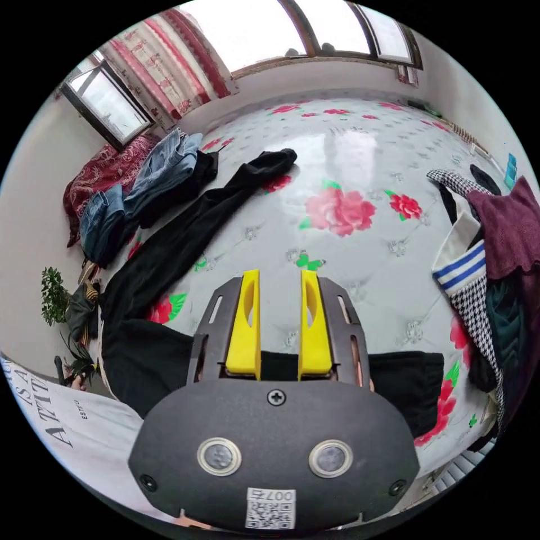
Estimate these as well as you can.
At what distance from the camera does point column 173, row 323 appear?
Answer:
32.1 cm.
At what distance from the camera does point column 280, row 320 appear?
Answer:
25.5 cm.
At what distance from the camera does point column 297, row 307 appear?
Answer:
25.6 cm.
At what distance from the camera does point column 297, row 315 appear?
Answer:
25.1 cm.
